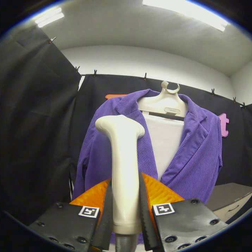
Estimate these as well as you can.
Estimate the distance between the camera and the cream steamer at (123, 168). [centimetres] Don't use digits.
Eleven centimetres
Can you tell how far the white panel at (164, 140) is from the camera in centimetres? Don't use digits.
Twenty-eight centimetres
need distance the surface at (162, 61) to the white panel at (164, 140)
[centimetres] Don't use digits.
One hundred eighty-nine centimetres
